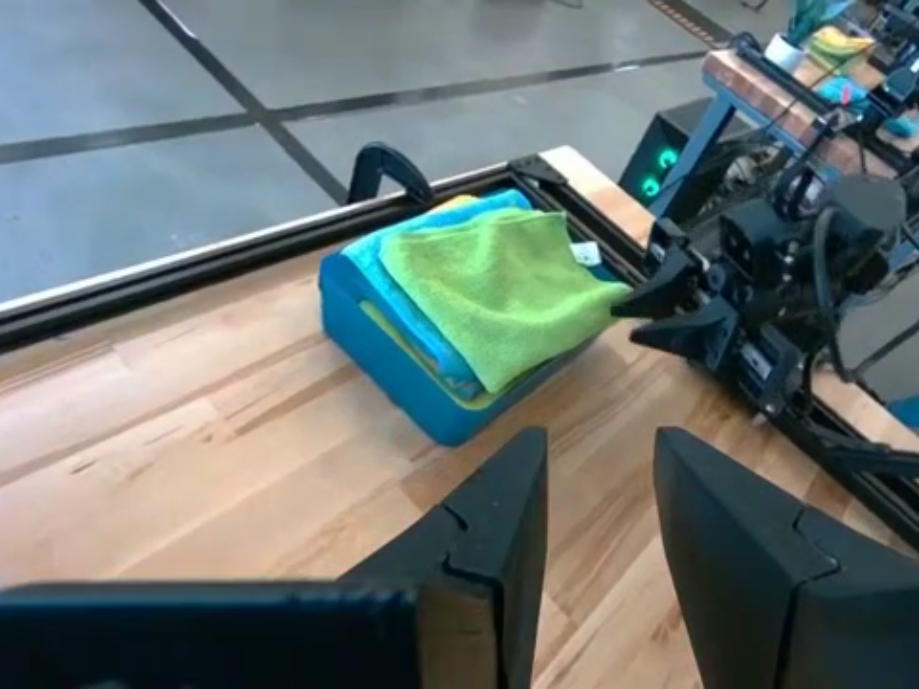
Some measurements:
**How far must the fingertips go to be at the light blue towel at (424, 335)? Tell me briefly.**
That's about 38.8 centimetres.

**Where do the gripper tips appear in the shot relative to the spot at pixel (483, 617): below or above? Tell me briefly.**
In the shot, the gripper tips are above the spot at pixel (483, 617).

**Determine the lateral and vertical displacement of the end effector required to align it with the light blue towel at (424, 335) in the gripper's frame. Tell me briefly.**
It's 11.2 centimetres to the left and 9.9 centimetres down.

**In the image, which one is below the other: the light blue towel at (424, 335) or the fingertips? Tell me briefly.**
In the image, the fingertips are below the light blue towel at (424, 335).

